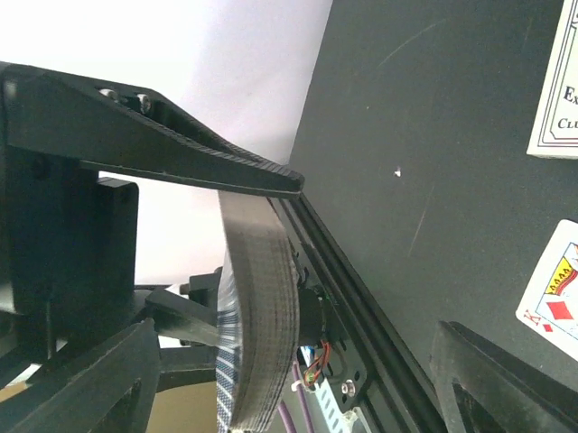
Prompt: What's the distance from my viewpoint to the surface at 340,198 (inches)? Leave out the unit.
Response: 15.7

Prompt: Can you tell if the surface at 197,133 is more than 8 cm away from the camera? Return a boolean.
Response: true

